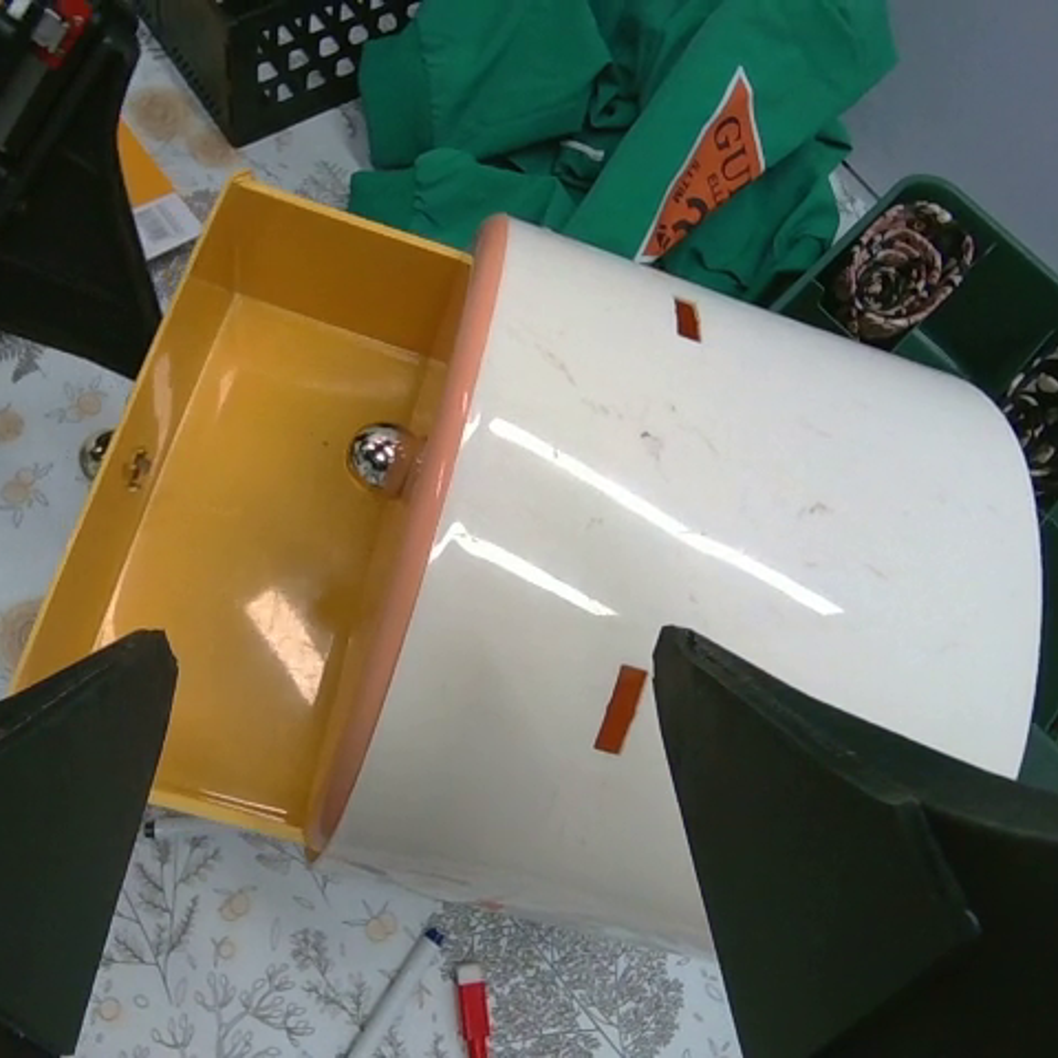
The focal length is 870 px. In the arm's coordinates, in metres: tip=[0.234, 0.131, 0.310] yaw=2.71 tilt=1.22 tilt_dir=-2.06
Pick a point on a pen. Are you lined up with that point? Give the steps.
Pen: at (426, 953)
Spot straight below the gripper: (371, 707)
Error right in the picture ~ 0.052 m
Error up in the picture ~ -0.080 m
Picture right, in the arm's axes = (cos(yaw), sin(yaw)) = (cos(2.71), sin(2.71)) = (-0.908, 0.418)
Picture up, in the arm's axes = (-sin(yaw), cos(yaw)) = (-0.418, -0.908)
Move = error right * picture right + error up * picture up = 0.052 * (-0.908, 0.418) + (-0.080) * (-0.418, -0.908) = (-0.014, 0.094) m
Target = tip + move = (0.234, 0.131) + (-0.014, 0.094) = (0.220, 0.225) m
Length of the move = sqrt((-0.014)**2 + 0.094**2) = 0.095 m
Lined up (within 0.02 m)? 0.095 >= 0.02, so no
